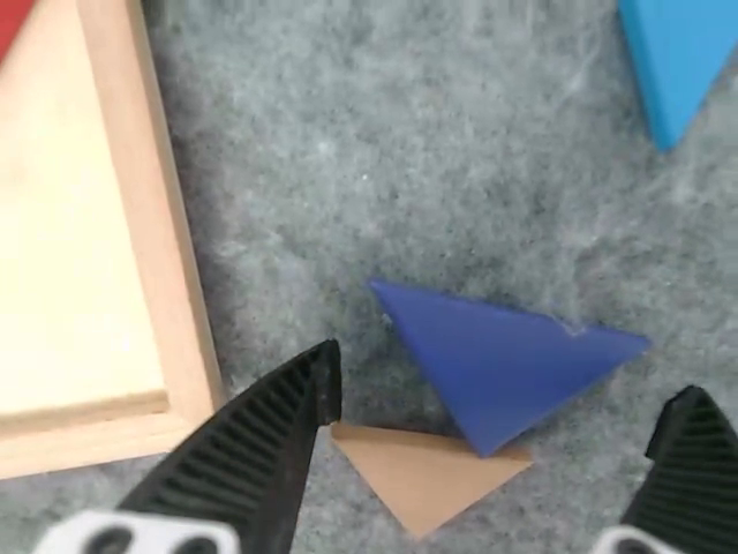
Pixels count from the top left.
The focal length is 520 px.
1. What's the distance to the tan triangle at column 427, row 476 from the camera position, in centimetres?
12.1 centimetres
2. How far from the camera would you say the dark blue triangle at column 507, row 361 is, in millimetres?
116 millimetres
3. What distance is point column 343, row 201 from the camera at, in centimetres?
11.8 centimetres
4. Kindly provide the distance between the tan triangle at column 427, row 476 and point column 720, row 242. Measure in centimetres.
8.7 centimetres
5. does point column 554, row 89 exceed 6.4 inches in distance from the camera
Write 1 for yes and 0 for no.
0
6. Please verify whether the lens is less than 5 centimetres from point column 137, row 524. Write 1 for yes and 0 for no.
0
